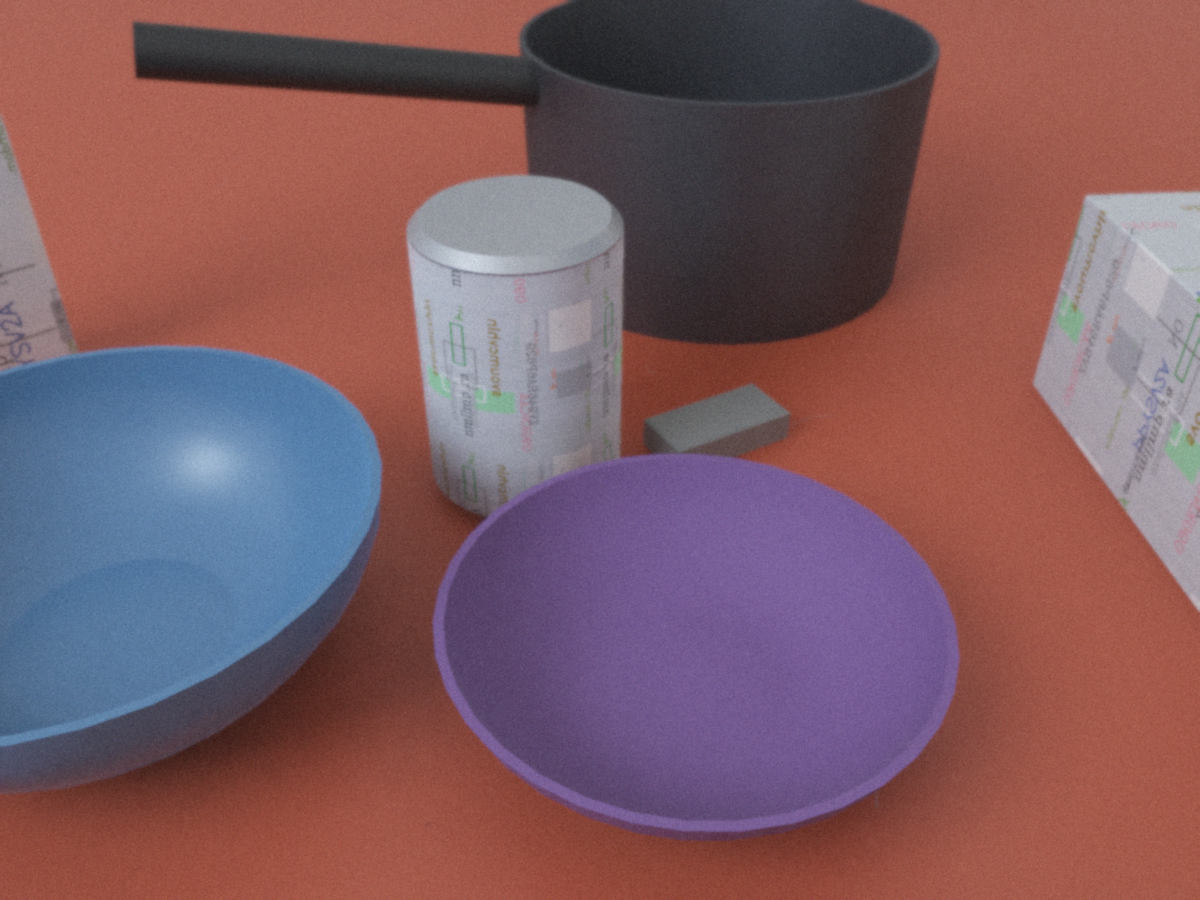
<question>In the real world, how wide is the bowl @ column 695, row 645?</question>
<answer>The physical width of the bowl @ column 695, row 645 comes out to 14.7 centimetres.</answer>
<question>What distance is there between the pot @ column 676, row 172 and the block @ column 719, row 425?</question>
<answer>The segment joining the pot @ column 676, row 172 and the block @ column 719, row 425 has a length of 11.4 centimetres.</answer>
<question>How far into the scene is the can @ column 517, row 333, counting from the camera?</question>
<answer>The range from the camera to the can @ column 517, row 333 is 35.7 centimetres.</answer>
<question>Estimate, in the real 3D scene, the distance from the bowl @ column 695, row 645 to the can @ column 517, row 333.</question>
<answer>The distance from the bowl @ column 695, row 645 to the can @ column 517, row 333 is 11.7 centimetres.</answer>
